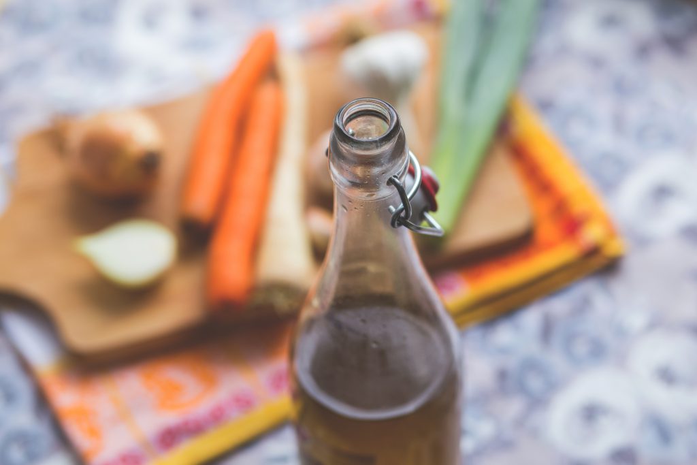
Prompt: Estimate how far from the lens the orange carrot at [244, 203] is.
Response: The orange carrot at [244, 203] sits about 795 mm away.

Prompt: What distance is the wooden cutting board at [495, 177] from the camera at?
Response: The depth is 809 mm.

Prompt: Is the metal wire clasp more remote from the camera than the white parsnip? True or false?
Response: False

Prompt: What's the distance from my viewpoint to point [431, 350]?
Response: Looks like 607 mm.

